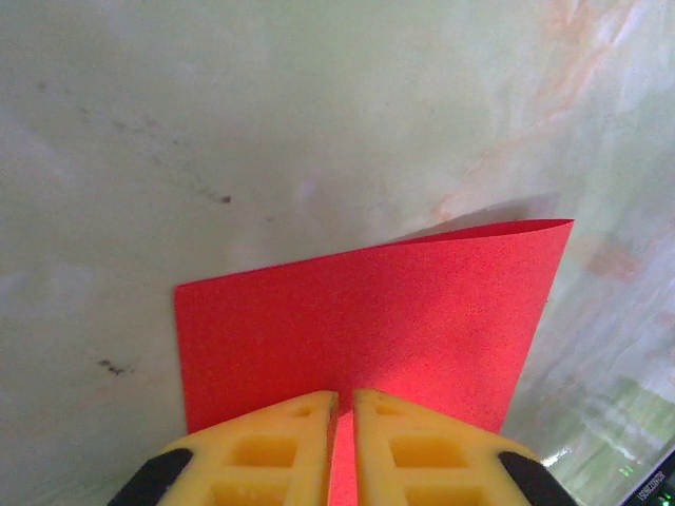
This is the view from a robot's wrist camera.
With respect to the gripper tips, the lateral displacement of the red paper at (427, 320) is 0.020 meters to the right.
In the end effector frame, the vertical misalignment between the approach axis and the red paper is 0.011 meters up.
